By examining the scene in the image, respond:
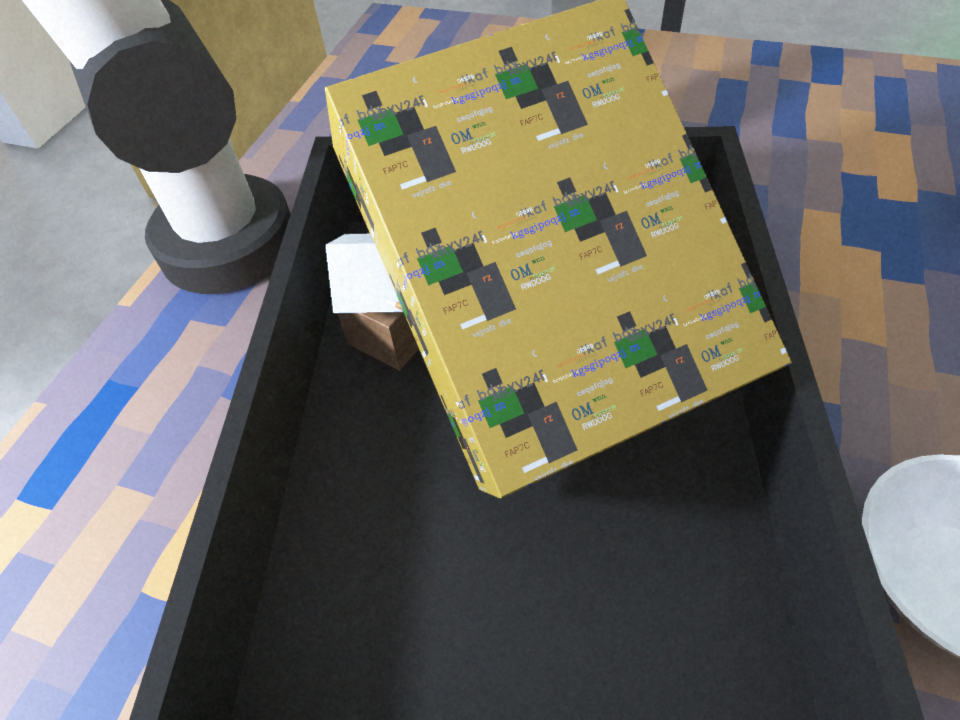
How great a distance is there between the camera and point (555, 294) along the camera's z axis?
12.19 inches

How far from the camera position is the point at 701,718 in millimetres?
314

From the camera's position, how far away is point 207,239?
0.487 meters

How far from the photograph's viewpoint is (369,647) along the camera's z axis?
1.121 ft

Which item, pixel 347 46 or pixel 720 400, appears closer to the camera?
pixel 720 400

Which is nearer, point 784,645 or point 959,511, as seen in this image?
point 784,645

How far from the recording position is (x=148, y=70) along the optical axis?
37.7cm

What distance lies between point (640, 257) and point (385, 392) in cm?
19.5

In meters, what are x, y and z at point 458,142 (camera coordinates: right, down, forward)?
(-0.010, -0.101, 0.312)

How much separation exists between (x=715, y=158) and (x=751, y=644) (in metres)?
0.322

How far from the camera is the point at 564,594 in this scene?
35.2cm

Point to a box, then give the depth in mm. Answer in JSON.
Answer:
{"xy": [551, 240], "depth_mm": 313}

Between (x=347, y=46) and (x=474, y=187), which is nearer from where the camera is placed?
(x=474, y=187)

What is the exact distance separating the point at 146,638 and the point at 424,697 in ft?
0.500

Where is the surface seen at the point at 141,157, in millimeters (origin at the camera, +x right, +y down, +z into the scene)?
(-206, -123, 408)

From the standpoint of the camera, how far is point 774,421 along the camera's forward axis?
36.5 centimetres

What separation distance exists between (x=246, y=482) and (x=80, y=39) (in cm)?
25.8

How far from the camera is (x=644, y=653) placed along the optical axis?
1.091 feet
